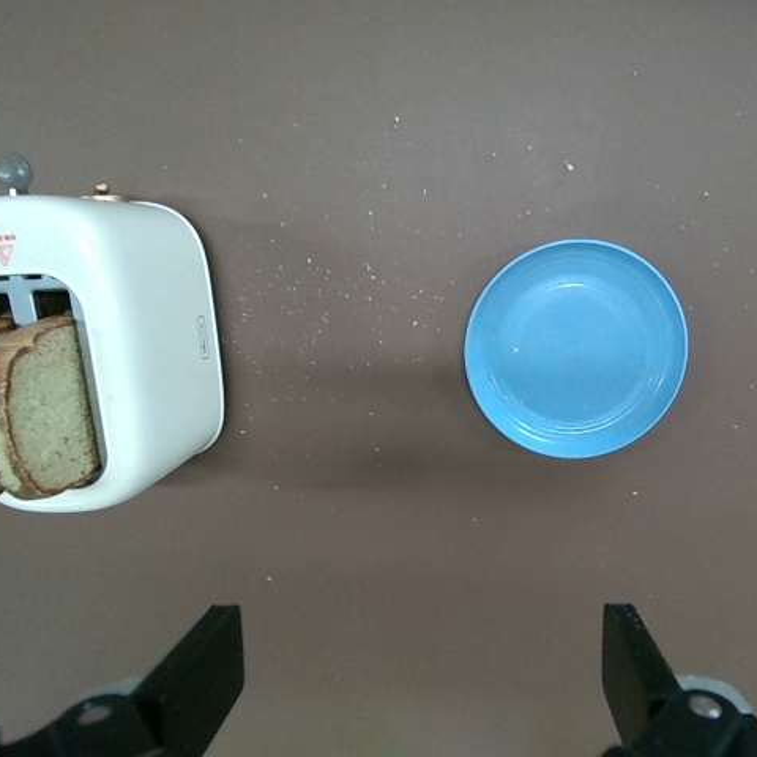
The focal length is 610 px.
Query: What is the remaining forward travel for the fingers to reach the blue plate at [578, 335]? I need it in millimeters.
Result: Around 401 mm to go.
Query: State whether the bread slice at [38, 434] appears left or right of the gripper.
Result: Hmm, left.
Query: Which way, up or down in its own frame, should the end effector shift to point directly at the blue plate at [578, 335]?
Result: Move up.
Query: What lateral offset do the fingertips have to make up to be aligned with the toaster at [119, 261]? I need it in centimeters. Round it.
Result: 22 cm left, roughly.
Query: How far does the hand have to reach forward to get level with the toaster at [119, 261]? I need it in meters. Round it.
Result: Approx. 0.26 m.
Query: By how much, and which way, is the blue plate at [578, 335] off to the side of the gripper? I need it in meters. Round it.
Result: Estimate: 0.11 m right.
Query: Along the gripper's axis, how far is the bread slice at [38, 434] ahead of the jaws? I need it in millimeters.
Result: 209 mm.
